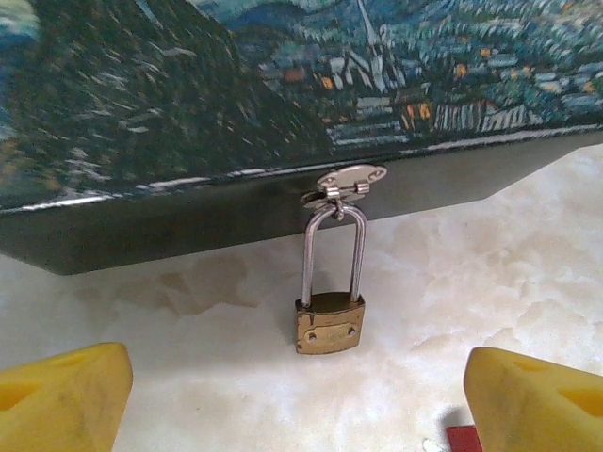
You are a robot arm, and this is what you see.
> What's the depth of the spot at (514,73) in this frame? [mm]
127 mm
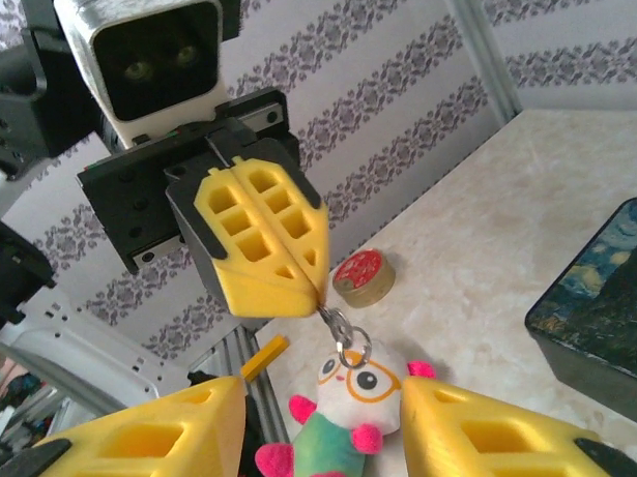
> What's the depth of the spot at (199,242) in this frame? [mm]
149 mm
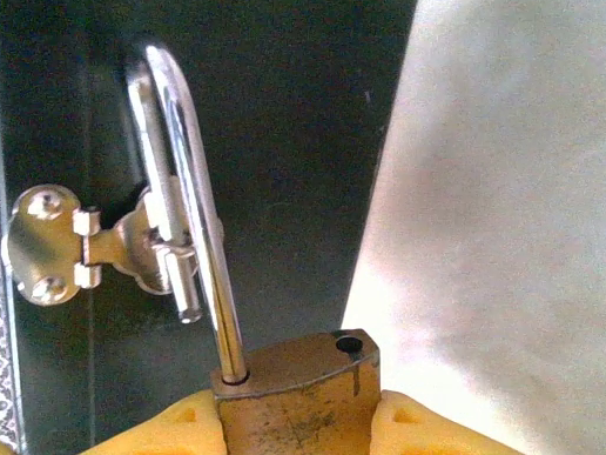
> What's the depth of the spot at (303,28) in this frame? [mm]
97 mm
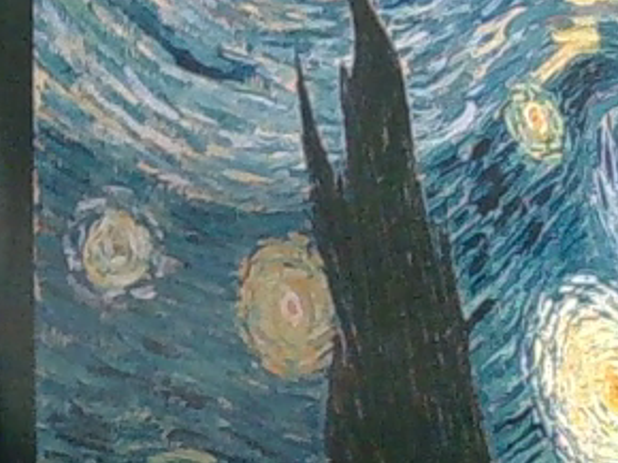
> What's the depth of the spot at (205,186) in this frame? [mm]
91 mm
